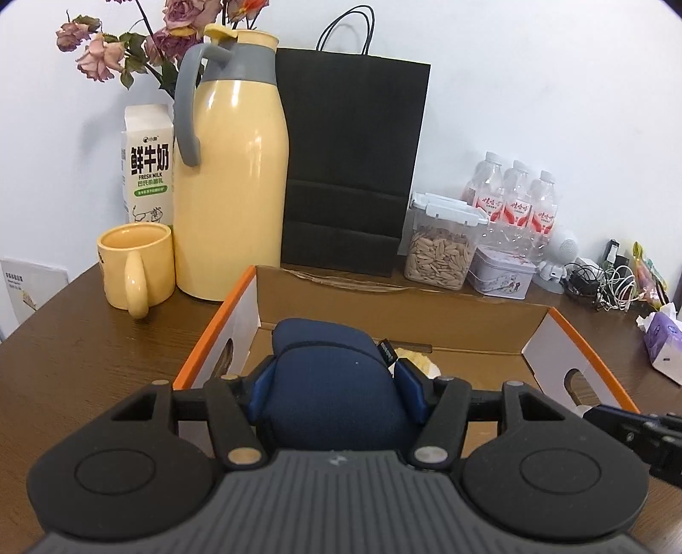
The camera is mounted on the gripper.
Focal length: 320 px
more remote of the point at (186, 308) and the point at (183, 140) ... The point at (186, 308).
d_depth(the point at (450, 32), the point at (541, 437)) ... 35 centimeters.
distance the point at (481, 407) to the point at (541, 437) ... 3 centimeters.
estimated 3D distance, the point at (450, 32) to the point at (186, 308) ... 61 centimeters.
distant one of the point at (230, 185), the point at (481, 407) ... The point at (230, 185).
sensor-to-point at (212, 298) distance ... 35 centimeters.
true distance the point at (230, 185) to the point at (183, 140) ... 7 centimeters.
